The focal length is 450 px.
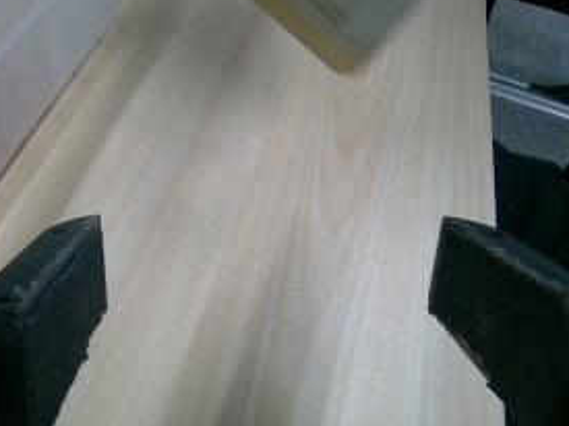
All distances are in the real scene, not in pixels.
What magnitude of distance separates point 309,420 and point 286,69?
163mm

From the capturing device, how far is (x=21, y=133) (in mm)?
163

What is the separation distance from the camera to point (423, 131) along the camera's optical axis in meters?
0.22

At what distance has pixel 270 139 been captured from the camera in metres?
0.20

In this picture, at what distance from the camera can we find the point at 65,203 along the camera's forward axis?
163mm

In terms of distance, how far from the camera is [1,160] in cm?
15.5

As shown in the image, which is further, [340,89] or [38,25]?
[340,89]

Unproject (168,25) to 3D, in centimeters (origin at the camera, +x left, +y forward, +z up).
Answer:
(6.1, 23.1, 9.9)

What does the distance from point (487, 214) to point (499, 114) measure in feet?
4.07

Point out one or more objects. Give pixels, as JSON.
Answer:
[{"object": "beige printed snack pouch", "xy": [330, 9]}]

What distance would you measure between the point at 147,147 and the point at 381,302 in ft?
0.37

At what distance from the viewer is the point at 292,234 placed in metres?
0.18

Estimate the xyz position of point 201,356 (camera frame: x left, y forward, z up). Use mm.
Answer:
(27, 145, -47)

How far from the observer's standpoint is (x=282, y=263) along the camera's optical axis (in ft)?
0.56

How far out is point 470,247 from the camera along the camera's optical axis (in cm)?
8.7

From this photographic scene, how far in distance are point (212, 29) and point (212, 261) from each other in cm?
13.6

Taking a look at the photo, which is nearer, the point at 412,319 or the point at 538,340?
the point at 538,340
